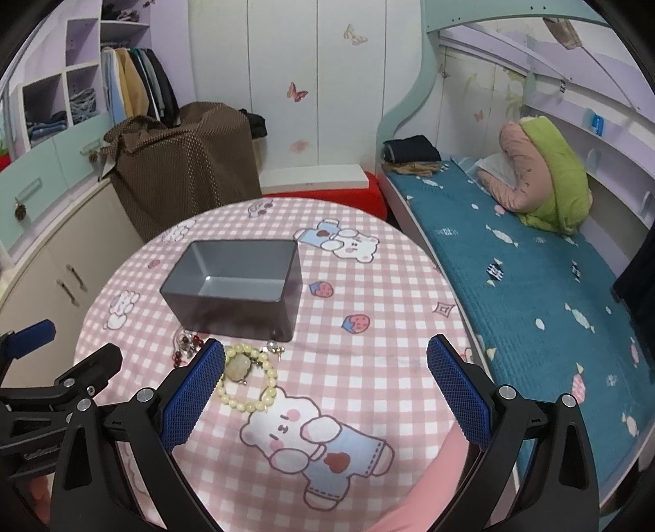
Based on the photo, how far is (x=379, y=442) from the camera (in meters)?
0.181

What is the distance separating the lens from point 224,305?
230 millimetres

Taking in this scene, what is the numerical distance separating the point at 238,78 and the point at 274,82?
0.226m

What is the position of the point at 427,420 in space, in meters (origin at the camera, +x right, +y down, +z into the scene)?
(0.097, 0.138, 0.191)

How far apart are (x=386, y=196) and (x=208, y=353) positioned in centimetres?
147.9

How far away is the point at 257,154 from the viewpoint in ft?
4.823

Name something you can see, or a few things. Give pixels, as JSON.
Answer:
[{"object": "red bracelet", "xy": [186, 348]}]

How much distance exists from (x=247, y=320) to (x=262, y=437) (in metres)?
0.117

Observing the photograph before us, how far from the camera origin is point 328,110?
1310 mm

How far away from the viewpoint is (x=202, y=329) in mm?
268

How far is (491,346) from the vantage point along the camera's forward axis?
53.3 centimetres

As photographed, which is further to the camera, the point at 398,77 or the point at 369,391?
the point at 398,77

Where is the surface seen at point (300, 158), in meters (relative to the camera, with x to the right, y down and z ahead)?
(-0.147, -0.734, 1.520)

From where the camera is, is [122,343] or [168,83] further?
[168,83]

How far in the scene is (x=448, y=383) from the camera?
8.5cm

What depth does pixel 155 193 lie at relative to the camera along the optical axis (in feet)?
2.698

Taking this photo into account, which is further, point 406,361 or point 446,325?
point 446,325

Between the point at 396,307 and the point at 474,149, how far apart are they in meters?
1.771
